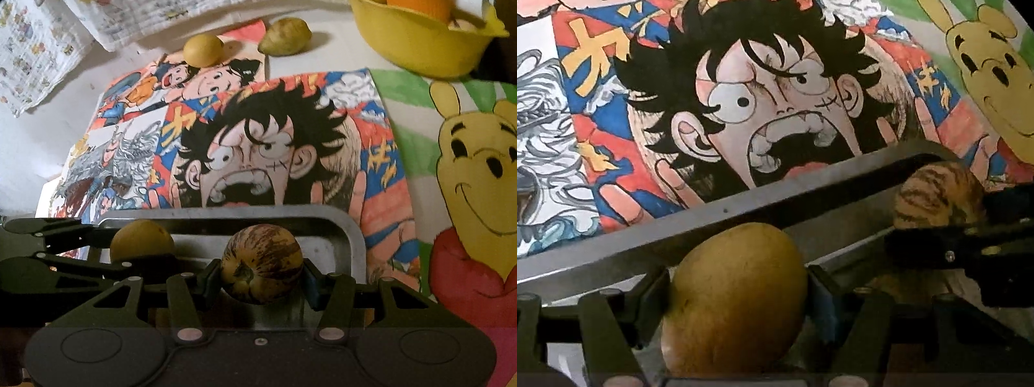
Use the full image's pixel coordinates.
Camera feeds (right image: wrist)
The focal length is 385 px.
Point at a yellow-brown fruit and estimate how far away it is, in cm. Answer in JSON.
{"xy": [738, 299], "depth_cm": 12.0}
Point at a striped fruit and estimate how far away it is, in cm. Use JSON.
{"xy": [935, 201], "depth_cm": 15.9}
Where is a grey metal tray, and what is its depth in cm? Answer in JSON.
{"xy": [784, 201], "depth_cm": 19.0}
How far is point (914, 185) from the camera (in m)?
0.169
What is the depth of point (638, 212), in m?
0.186
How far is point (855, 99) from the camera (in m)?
0.245
